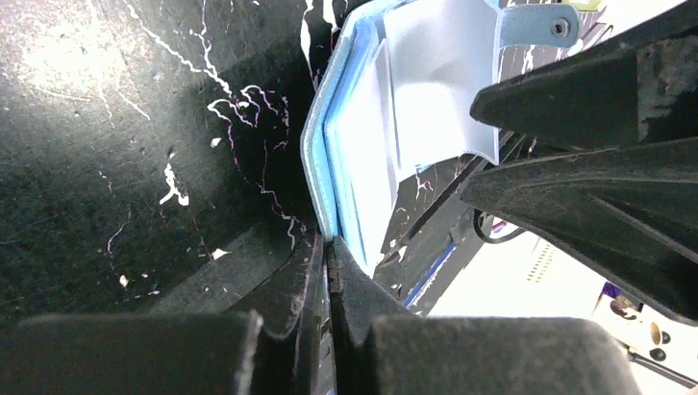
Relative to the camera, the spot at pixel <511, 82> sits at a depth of 15.6 centimeters.
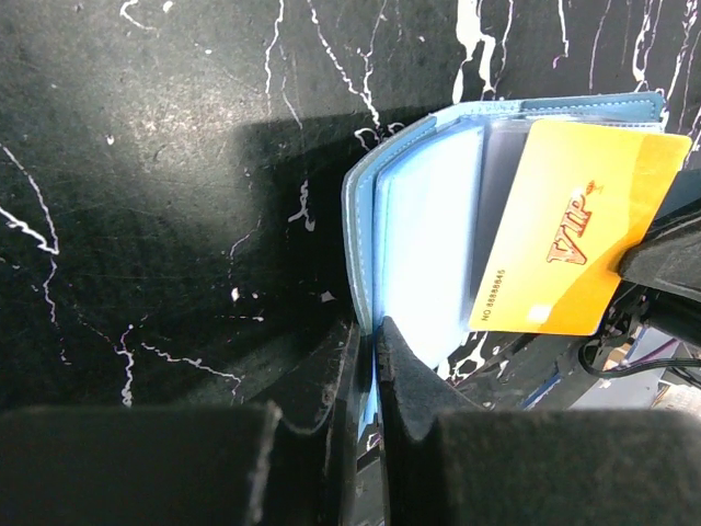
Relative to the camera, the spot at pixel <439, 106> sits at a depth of 15.7 centimeters.
